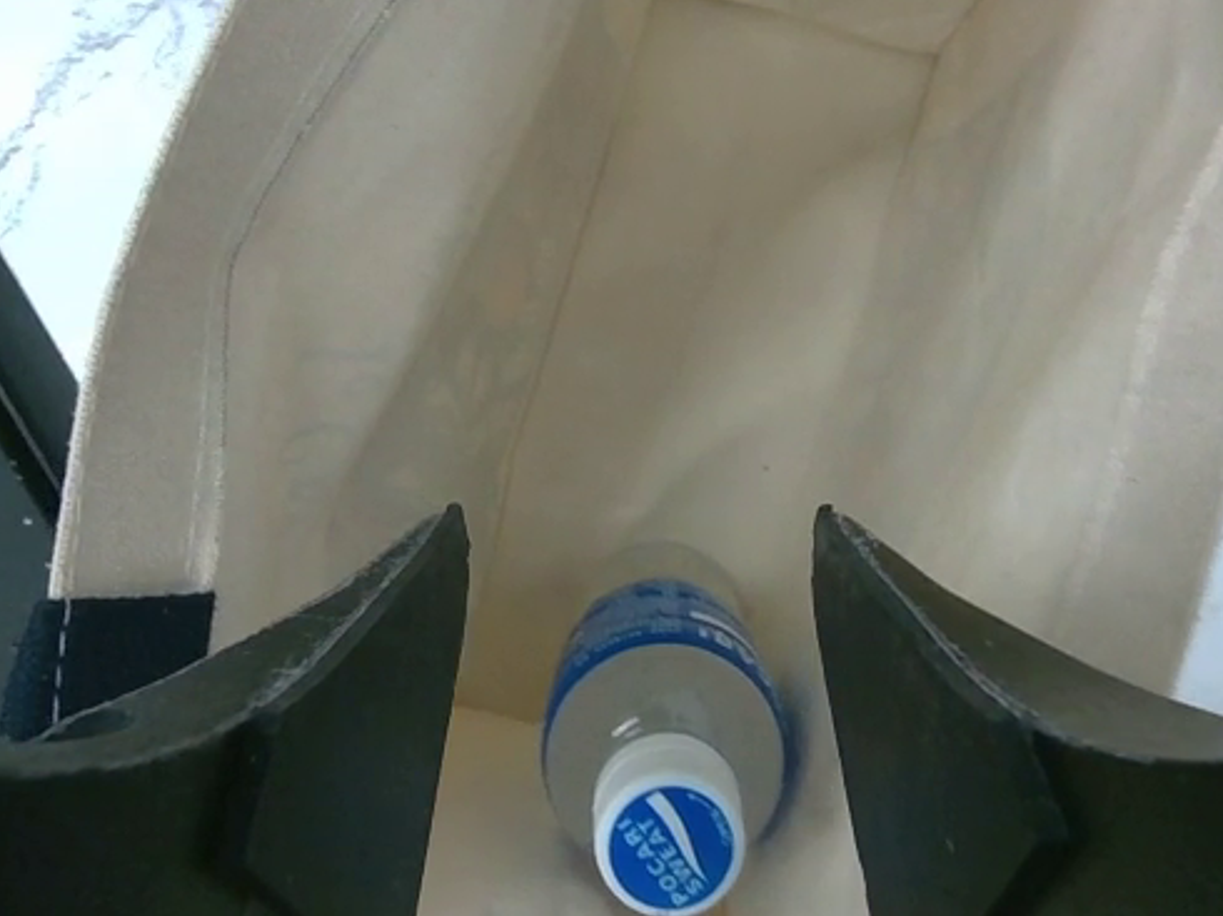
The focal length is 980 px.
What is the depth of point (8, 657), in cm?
39.3
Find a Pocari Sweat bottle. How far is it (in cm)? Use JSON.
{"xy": [667, 742], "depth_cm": 20.5}
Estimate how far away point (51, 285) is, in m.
0.398
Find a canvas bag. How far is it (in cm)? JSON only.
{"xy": [695, 175], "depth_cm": 39.5}
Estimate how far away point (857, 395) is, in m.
0.372
